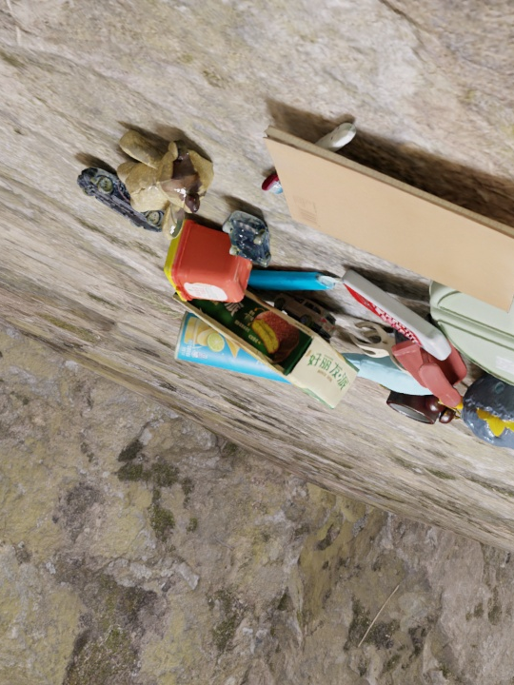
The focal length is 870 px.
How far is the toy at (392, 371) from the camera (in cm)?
114.2
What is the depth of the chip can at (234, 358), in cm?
123.4
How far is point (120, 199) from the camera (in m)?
0.931
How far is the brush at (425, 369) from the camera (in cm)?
98.4
